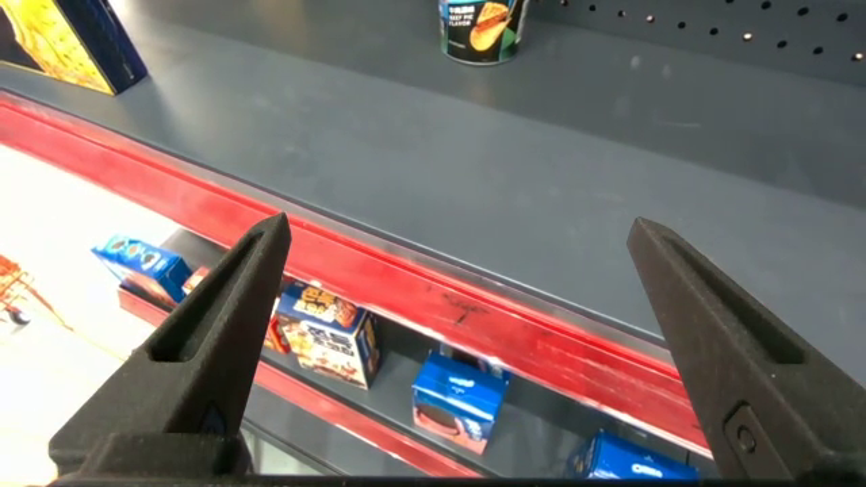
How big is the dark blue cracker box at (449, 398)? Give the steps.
Real size ≈ 9.0 cm
Opposite edges: (414, 382), (495, 419)
Apparent size = √((495 - 414)² + (419 - 382)²) = 89 px
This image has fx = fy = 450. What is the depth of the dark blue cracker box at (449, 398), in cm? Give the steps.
Distance from the camera = focal length · real size / apparent size = 450 · 9.0 / 89 = 45.5 cm
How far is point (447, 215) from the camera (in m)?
0.287
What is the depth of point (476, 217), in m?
0.287
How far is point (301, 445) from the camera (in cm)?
81.3
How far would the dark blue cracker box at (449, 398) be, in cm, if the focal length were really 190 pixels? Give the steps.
Distance from the camera = focal length · real size / apparent size = 190 · 9.0 / 89 = 19.2 cm
